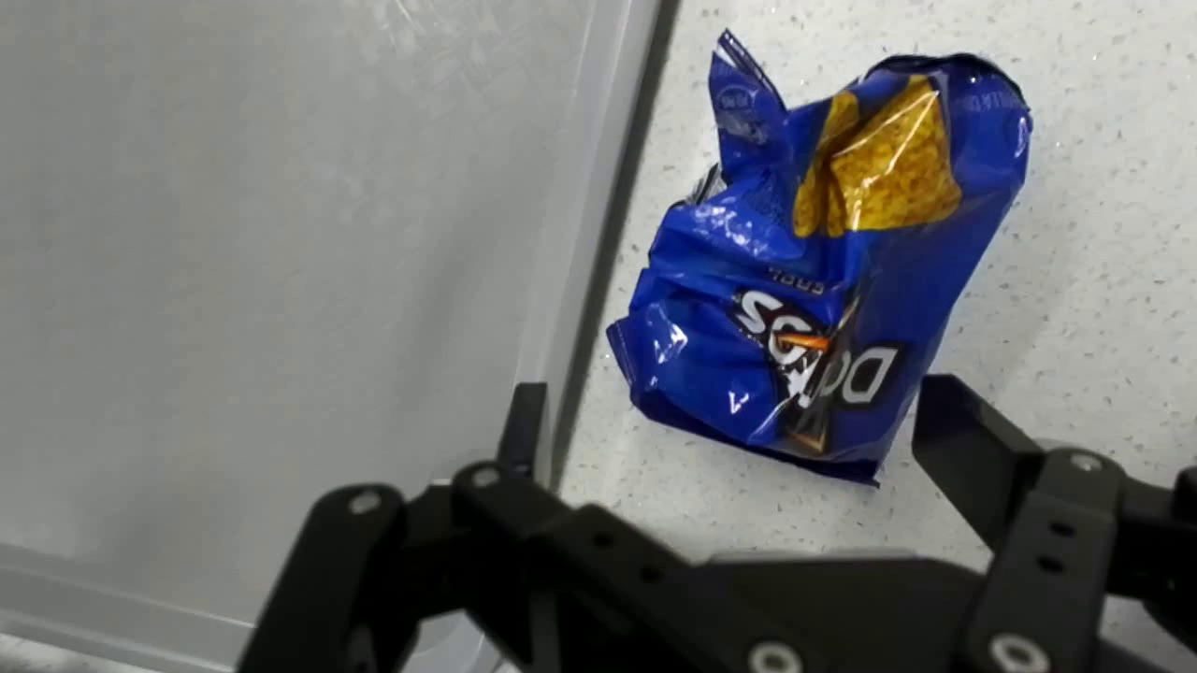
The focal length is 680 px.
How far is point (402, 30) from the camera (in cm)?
22.5
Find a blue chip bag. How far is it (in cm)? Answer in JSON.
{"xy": [820, 244], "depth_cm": 18.3}
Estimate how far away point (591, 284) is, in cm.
23.2
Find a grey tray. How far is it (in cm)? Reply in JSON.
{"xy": [310, 174], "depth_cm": 24.1}
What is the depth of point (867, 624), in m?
0.082
